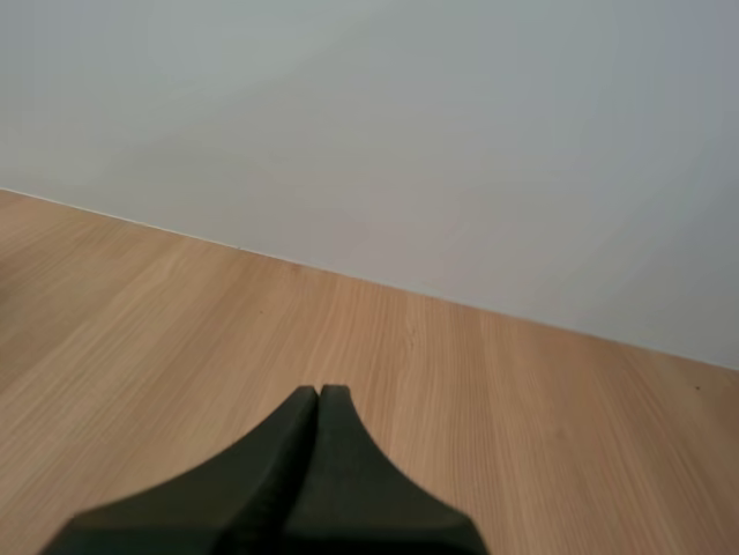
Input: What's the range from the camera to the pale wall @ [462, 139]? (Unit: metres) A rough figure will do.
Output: 0.42 m.
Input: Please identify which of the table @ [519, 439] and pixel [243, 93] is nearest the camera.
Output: The table @ [519, 439].
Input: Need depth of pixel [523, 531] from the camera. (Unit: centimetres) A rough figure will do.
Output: 29 cm.
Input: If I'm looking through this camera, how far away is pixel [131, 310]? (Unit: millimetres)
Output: 391 mm.
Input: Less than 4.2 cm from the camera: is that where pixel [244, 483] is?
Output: Nope.
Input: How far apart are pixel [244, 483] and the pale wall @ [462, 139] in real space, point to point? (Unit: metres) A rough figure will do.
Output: 0.41 m.
